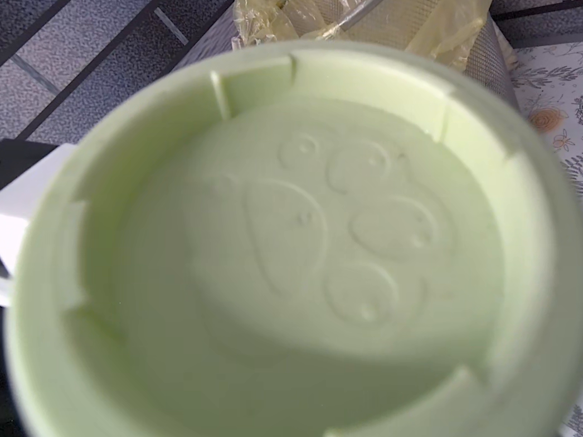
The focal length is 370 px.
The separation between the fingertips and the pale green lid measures 5.9 cm.
